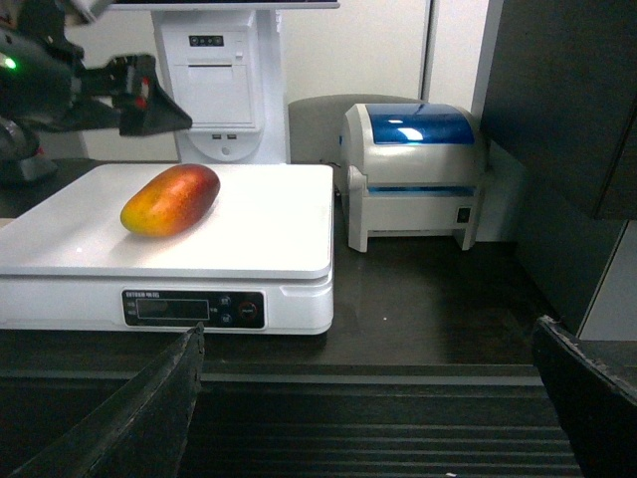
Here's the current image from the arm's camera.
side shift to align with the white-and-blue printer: 92 mm to the right.
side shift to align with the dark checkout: 106 mm to the right.
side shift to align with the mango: 160 mm to the left.
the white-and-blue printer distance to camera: 488 mm.
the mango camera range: 385 mm.
